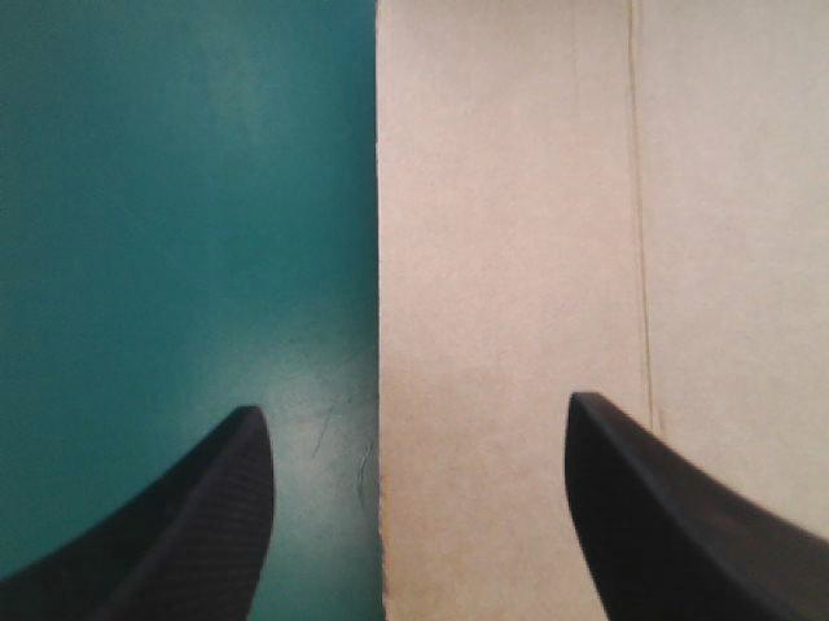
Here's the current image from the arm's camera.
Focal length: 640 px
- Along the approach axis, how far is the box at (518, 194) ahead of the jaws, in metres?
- The box at (518, 194): 0.157m.
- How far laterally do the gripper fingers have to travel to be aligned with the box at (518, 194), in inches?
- 1.8in to the right, approximately.
